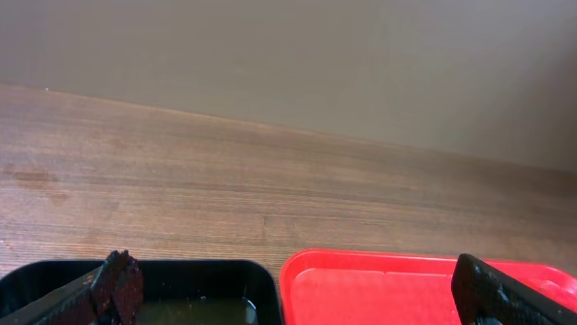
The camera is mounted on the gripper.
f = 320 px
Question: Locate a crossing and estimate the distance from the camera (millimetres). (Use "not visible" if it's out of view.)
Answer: not visible

